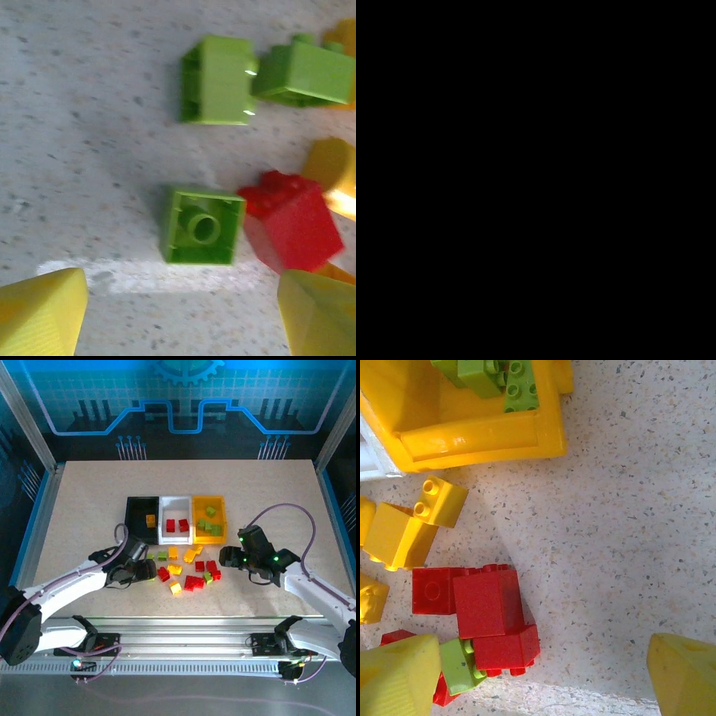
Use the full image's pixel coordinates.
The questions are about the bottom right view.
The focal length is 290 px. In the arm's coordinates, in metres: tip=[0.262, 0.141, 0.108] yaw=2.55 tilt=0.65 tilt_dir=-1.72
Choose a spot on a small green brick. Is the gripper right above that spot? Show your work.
Small green brick: at (458, 666)
Spot straight below the gripper: (590, 612)
Offset right in the picture: about -0.078 m
Offset up in the picture: about -0.032 m
Picture right, in the arm's axes = (cos(yaw), sin(yaw)) = (cos(2.55), sin(2.55)) = (-0.830, 0.558)
Picture up, in the arm's axes = (-sin(yaw), cos(yaw)) = (-0.558, -0.830)
Move = offset right * picture right + offset up * picture up = -0.078 * (-0.830, 0.558) + (-0.032) * (-0.558, -0.830) = (0.083, -0.017) m
Target = tip + move = (0.262, 0.141) + (0.083, -0.017) = (0.345, 0.124) m
Distance to move = sqrt(0.083^2 + (-0.017)^2) = 0.085 m
Lined up (within 0.02 m)? 0.085 >= 0.02, so no
